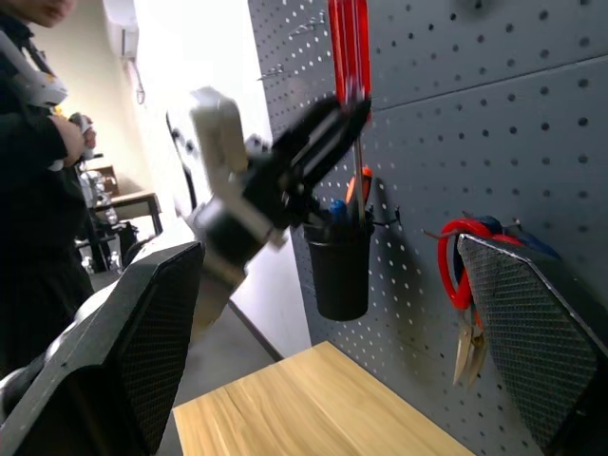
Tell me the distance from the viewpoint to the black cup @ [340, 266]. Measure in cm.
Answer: ~41.3cm
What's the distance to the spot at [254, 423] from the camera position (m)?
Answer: ~0.549m
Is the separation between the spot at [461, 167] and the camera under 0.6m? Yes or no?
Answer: yes
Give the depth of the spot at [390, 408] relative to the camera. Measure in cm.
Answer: ~51.8cm
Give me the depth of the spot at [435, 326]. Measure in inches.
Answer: ~17.1in
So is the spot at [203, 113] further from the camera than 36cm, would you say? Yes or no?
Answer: no
